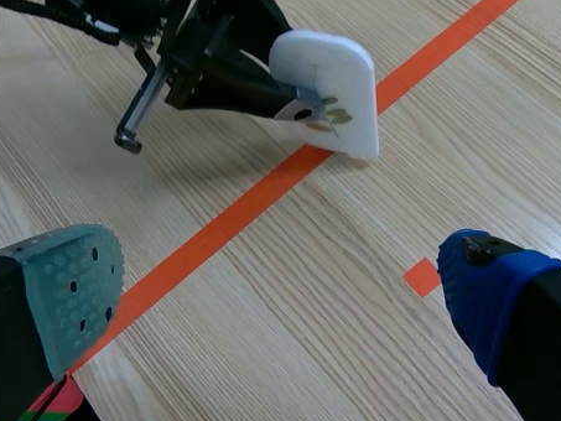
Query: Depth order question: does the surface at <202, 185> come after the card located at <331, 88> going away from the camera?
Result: Yes.
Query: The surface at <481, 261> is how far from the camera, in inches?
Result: ~3.9 inches.
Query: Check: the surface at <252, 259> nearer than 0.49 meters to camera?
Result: Yes.
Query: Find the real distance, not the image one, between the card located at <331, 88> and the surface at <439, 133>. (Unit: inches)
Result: ~3.8 inches.
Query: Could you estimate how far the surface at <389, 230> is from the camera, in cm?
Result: ~31.7 centimeters.
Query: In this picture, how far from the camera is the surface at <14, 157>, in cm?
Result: ~38.9 centimeters.
